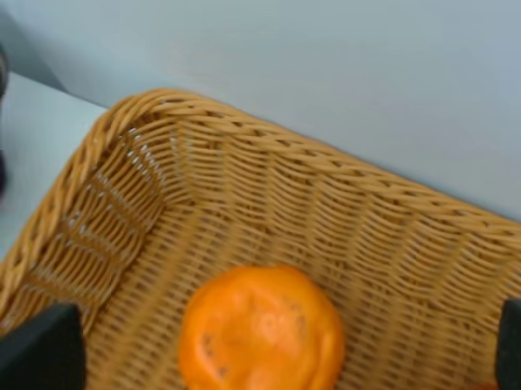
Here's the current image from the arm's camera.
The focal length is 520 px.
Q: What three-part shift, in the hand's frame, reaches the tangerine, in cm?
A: Looks like 1.1 centimeters to the left, 5.9 centimeters down and 7.6 centimeters forward.
